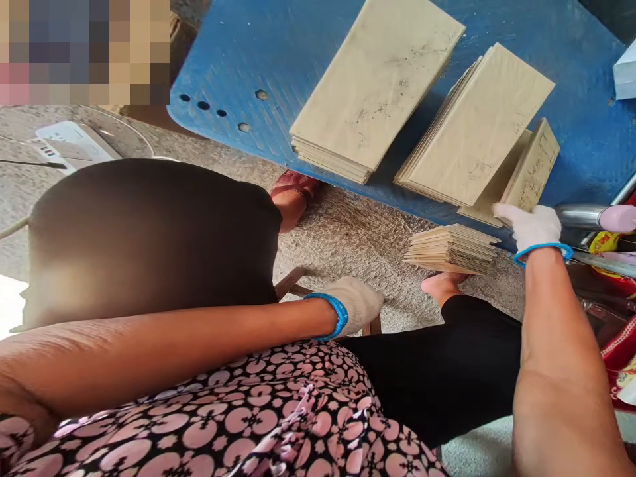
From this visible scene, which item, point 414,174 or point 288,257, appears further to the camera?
point 288,257

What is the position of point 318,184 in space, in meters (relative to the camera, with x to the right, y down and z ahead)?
(0.004, -0.174, 0.582)

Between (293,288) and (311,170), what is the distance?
1.160 feet

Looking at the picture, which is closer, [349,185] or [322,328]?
[322,328]

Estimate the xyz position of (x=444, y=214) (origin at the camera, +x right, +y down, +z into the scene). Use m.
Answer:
(0.243, -0.064, 0.393)

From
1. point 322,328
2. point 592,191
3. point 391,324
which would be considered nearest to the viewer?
point 322,328

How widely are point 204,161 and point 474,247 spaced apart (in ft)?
2.140

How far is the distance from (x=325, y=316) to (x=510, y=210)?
310 millimetres

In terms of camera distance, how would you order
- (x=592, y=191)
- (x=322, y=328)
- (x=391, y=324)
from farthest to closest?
(x=391, y=324) > (x=592, y=191) > (x=322, y=328)

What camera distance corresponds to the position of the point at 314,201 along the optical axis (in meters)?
0.609

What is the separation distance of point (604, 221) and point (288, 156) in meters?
0.580

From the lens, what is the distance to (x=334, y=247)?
653 mm

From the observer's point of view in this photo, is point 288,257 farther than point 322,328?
Yes

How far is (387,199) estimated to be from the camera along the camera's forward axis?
40.4cm

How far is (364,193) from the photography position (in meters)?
0.412

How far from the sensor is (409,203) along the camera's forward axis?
15.74 inches

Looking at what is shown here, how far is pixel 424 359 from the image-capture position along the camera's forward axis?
0.332m

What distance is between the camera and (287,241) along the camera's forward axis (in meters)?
0.669

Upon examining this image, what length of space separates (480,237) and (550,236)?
5.35 inches

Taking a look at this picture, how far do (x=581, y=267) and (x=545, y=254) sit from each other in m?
0.751

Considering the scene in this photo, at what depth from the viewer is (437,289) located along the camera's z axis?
1.720 feet

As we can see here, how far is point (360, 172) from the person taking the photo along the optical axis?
0.320 meters

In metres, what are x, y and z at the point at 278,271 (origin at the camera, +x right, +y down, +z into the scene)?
(-0.098, 0.118, 0.702)
